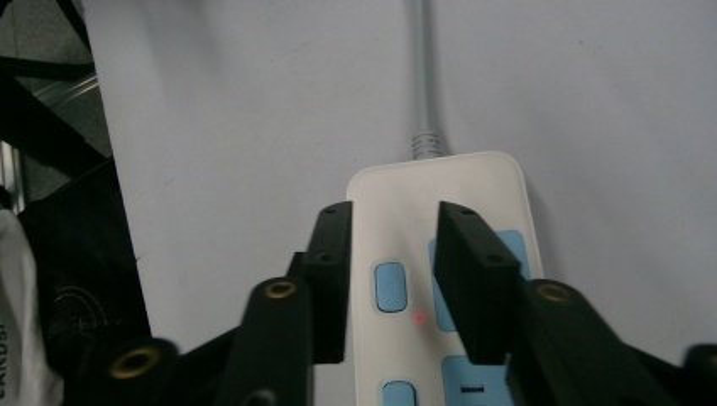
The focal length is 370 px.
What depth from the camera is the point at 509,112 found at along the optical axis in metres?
0.175

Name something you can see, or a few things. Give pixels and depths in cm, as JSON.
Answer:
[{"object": "tiny red indicator light", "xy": [418, 320], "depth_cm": 13.2}, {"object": "small blue rocker switch", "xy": [389, 285], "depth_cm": 13.7}]

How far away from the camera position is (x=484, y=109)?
17.8 centimetres

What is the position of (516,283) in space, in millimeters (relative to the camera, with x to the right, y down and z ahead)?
(32, 16, 73)

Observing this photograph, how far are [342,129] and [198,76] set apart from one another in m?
0.103

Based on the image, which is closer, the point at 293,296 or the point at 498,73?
the point at 293,296

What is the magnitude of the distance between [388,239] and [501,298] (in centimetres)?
7.2

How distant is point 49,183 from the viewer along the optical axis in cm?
105.7

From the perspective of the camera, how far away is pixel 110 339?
300 mm

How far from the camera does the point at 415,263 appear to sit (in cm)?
13.7

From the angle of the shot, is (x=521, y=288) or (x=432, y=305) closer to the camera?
(x=521, y=288)

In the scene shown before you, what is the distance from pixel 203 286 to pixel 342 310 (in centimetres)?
13.4

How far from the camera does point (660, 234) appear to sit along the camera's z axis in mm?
147

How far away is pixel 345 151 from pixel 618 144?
124 millimetres

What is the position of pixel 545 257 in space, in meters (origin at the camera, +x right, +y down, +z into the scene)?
(0.079, 0.023, 0.154)

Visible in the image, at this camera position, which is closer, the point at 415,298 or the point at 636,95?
the point at 415,298

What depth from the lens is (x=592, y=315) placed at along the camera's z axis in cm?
6.3

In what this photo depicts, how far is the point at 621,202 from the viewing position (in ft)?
0.502
